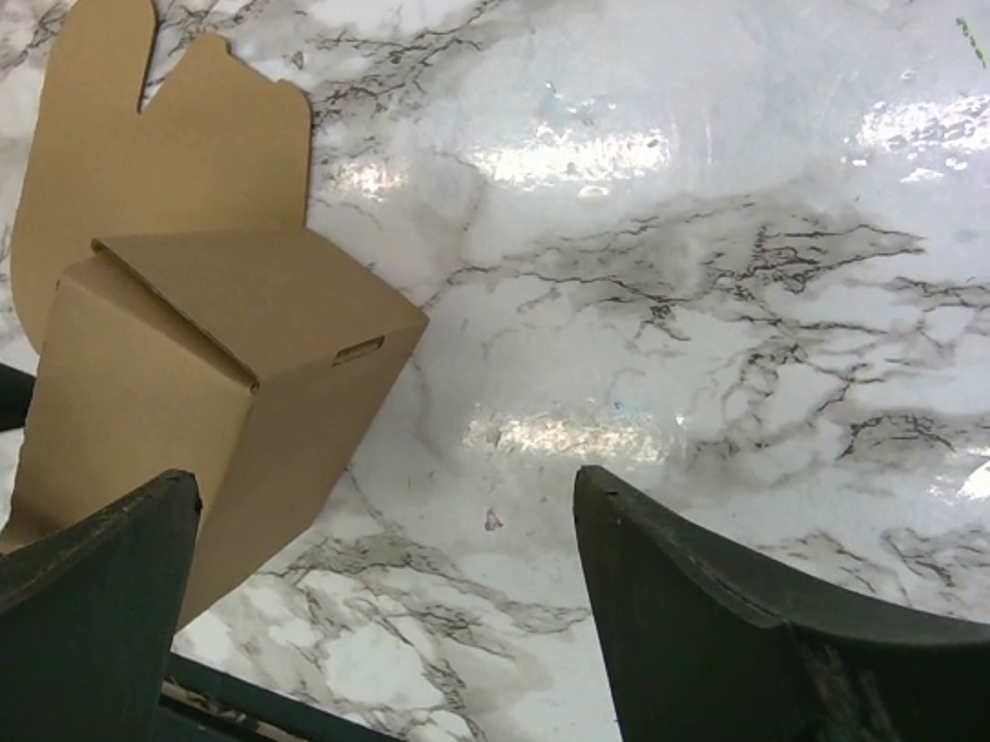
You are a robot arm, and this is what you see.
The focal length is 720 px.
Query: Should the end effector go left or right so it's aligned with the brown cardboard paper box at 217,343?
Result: left
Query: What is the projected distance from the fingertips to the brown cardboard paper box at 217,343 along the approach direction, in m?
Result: 0.039 m
